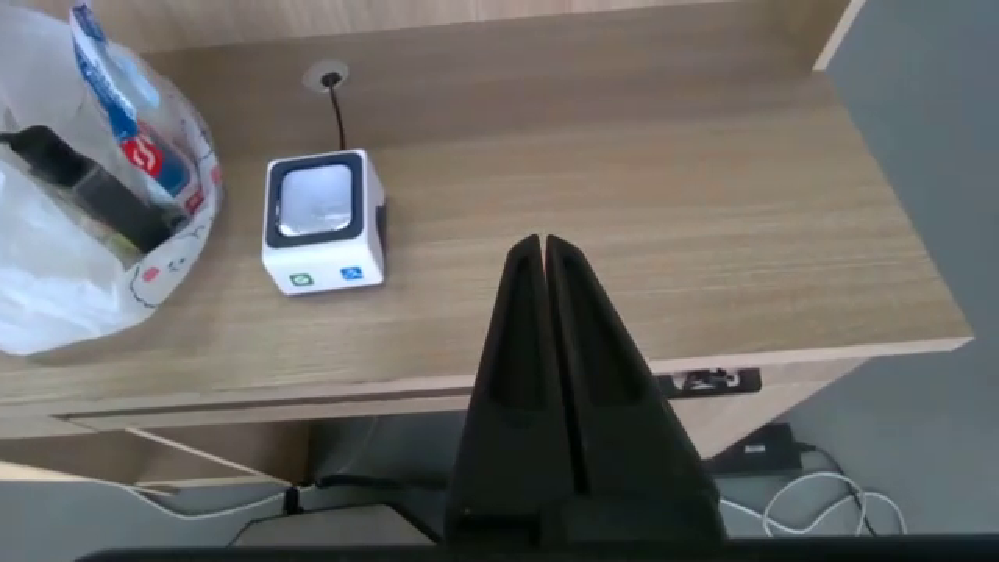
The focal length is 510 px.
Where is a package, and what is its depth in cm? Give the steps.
Pixel: (85, 286)
Opposite edges: (110, 42), (110, 333)
Size in pixels = 333 - 42 = 291 px
Physical size ≈ 24.5 cm
Depth = focal length * physical size / size in pixels = 510 * 24.5 / 291 = 42.9 cm
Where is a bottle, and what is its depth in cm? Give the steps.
Pixel: (91, 188)
Opposite edges: (72, 202), (99, 165)
Size in pixels = sqrt((99 - 72)^2 + (202 - 165)^2) = 46 px
Physical size ≈ 4.1 cm
Depth = focal length * physical size / size in pixels = 510 * 4.1 / 46 = 45.5 cm
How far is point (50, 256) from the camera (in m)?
0.41
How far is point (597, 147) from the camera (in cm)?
52.9
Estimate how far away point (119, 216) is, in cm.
47.4
